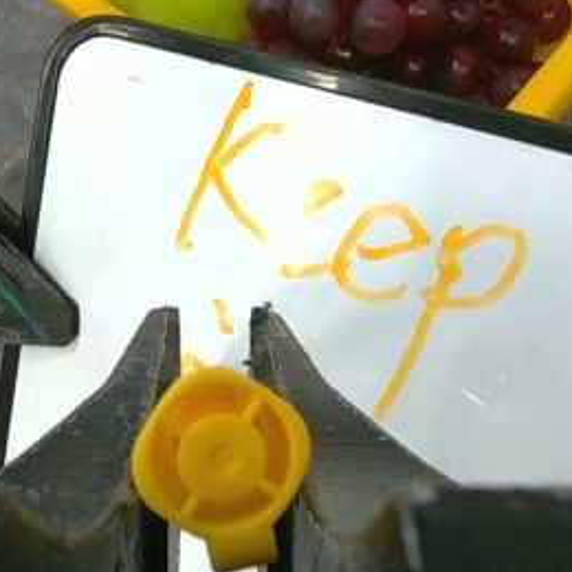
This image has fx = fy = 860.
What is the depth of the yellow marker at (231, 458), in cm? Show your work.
True size: about 1.5 cm
Edge pixels: (185, 529), (275, 394)
Size in pixels = sqrt((275 - 185)^2 + (529 - 394)^2) = 162 px
Distance = focal length * true size / size in pixels = 860 * 1.5 / 162 = 8.0 cm
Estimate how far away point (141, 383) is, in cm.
11.0
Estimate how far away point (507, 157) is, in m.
0.186
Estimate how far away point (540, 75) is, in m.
0.286
